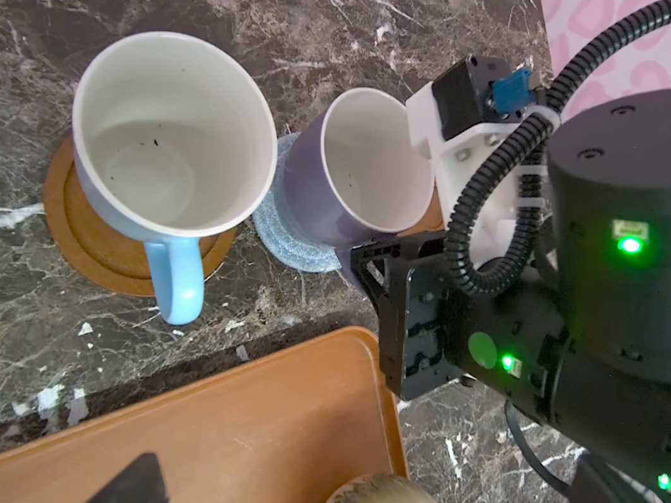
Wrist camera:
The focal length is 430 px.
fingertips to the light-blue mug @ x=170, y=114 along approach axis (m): 0.186
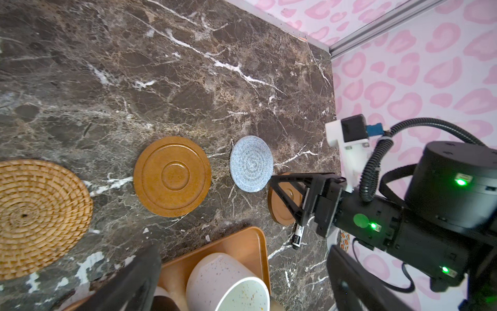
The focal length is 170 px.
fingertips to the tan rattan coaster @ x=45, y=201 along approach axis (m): 0.079
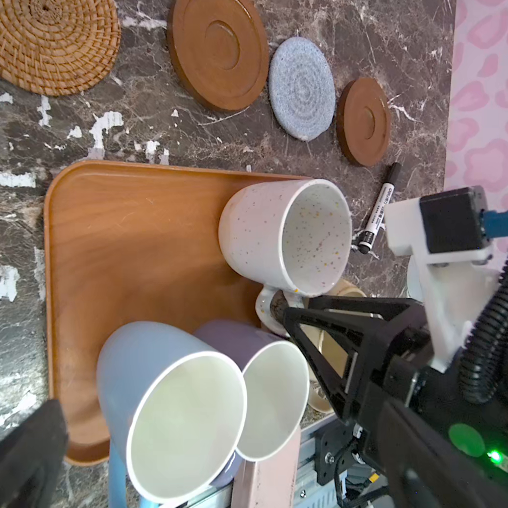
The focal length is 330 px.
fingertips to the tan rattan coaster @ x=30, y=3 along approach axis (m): 0.200
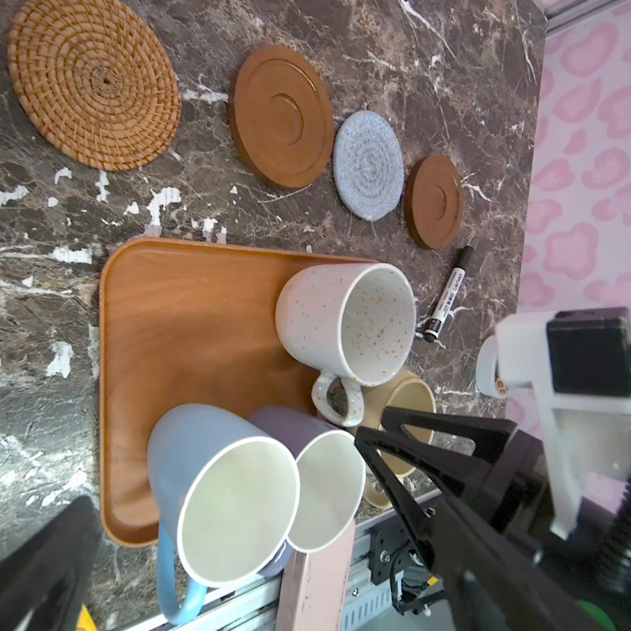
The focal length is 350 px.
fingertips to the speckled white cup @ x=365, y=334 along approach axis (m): 0.224
